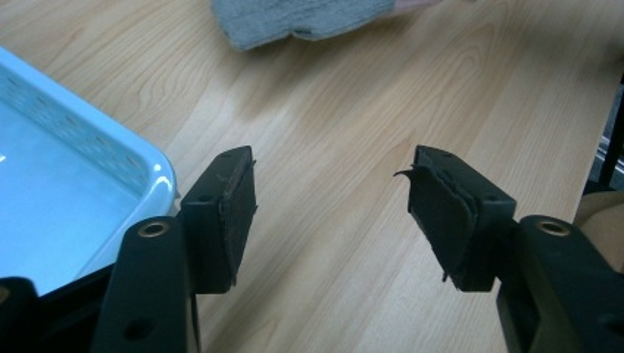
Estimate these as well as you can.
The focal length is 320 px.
please estimate depth for the spot at pixel <484, 230>
No need to be exact.
Answer: It's about 76 mm away.
How far off is the spot at pixel <585, 140> from whoever took this picture? No need to be exact.
Answer: That's 246 mm.
please estimate depth for the spot at pixel <468, 277>
No need to be exact.
Answer: Approximately 81 mm.
From where the camera stands, is the spot at pixel <270, 171> or the spot at pixel <270, 287> closer?
Answer: The spot at pixel <270, 287> is nearer the lens.
